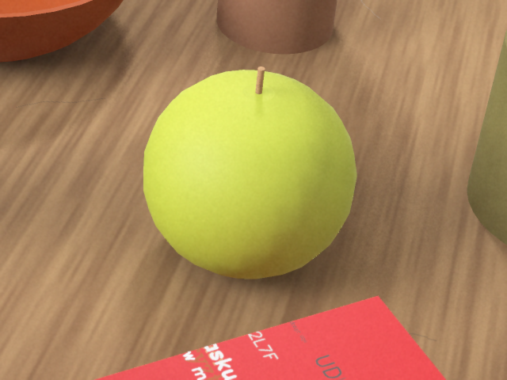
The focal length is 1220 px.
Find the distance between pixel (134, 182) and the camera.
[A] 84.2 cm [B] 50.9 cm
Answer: [B] 50.9 cm
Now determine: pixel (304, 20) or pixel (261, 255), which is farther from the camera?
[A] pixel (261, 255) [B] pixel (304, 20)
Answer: [B] pixel (304, 20)
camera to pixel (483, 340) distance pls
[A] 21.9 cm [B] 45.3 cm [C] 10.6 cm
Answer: [B] 45.3 cm
